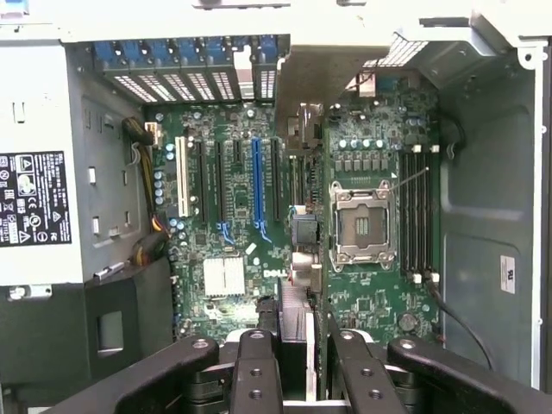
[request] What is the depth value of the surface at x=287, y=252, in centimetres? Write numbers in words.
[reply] thirty-eight centimetres
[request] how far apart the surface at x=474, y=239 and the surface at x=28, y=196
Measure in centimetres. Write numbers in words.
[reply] thirty-eight centimetres
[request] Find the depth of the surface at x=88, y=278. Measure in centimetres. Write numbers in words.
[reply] twenty-four centimetres
